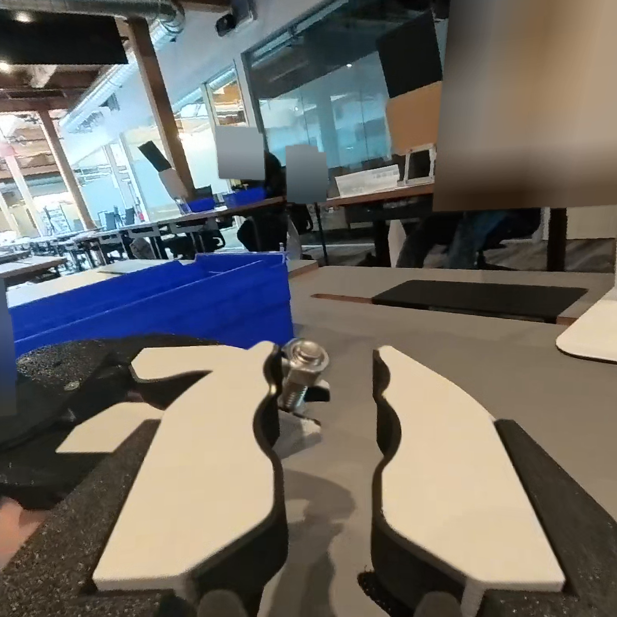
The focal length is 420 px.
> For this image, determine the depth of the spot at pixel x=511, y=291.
0.52 m
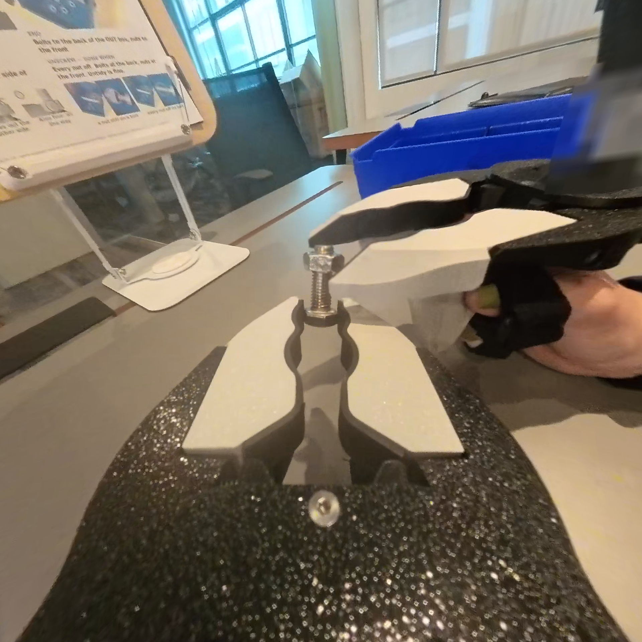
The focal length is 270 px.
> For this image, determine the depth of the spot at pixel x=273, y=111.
1.17 m
